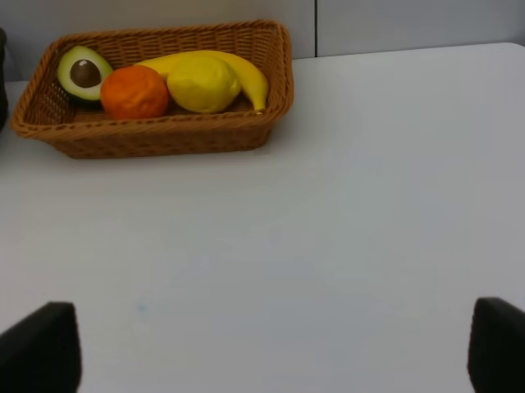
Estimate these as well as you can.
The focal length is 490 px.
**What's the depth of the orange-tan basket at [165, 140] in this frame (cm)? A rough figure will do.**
53 cm, roughly.

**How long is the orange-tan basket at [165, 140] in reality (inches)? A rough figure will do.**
My estimate is 12 in.

